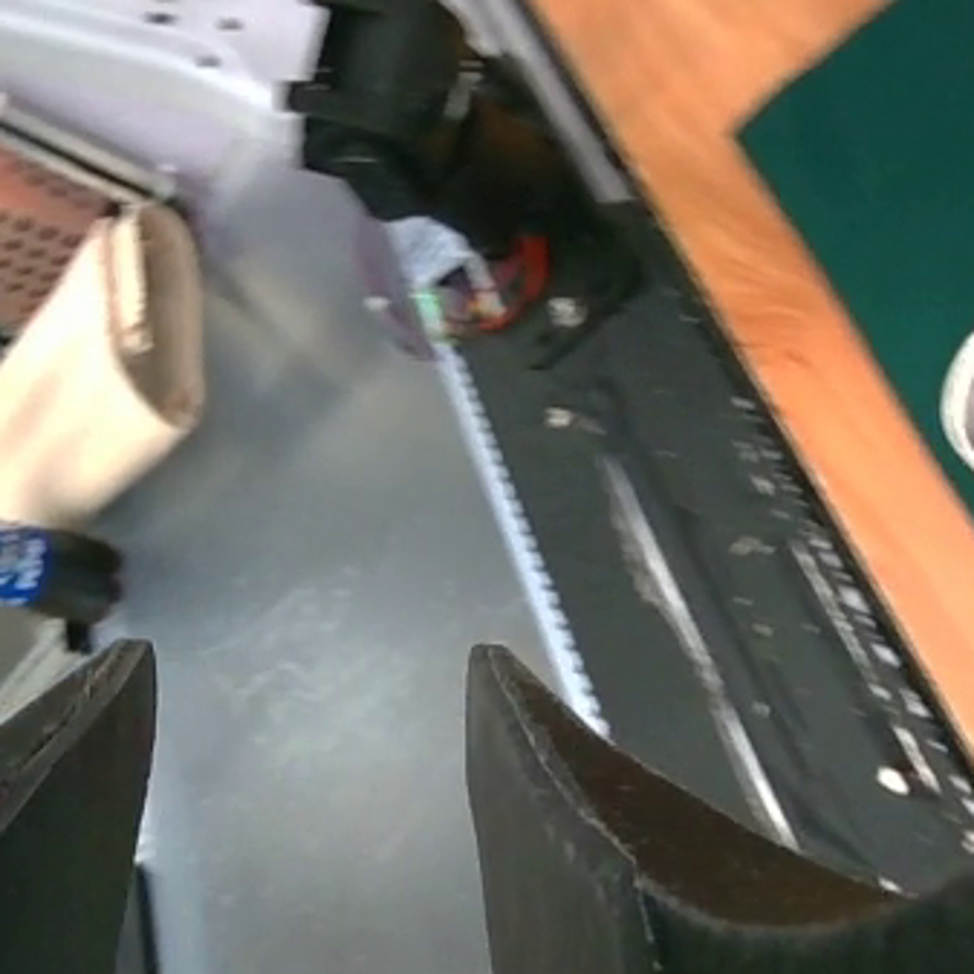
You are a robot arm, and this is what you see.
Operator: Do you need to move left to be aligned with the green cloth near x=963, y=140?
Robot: nope
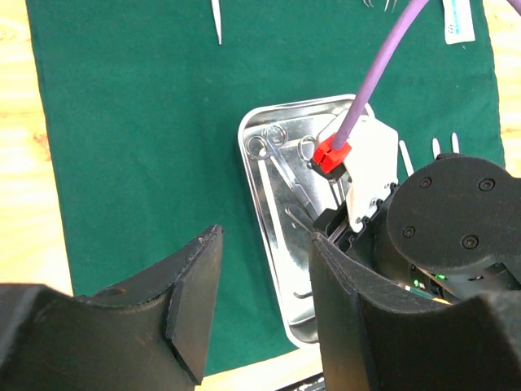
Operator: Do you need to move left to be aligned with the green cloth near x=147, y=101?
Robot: yep
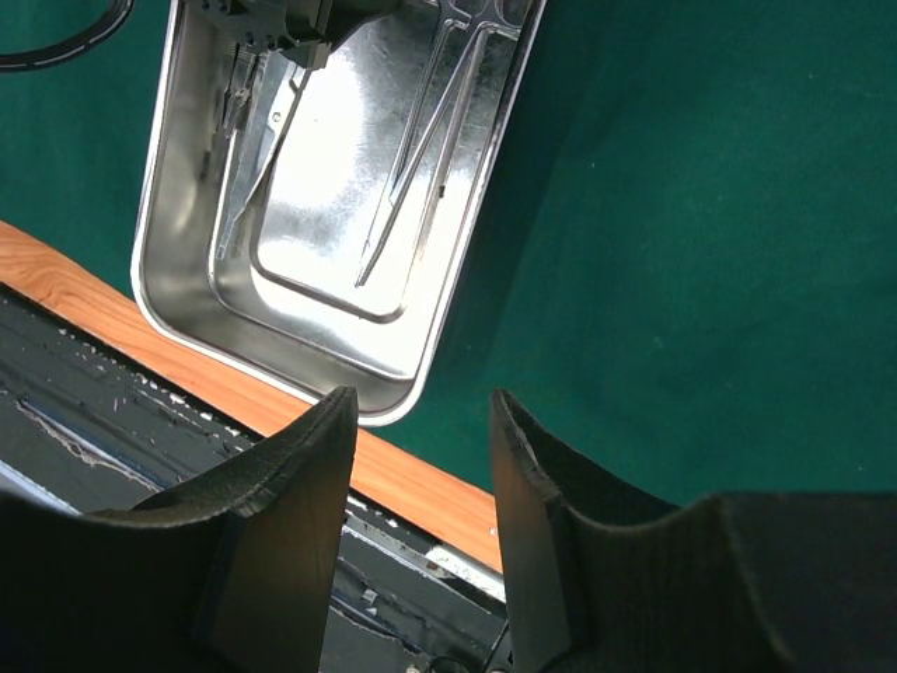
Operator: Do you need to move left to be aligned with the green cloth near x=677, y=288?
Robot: nope
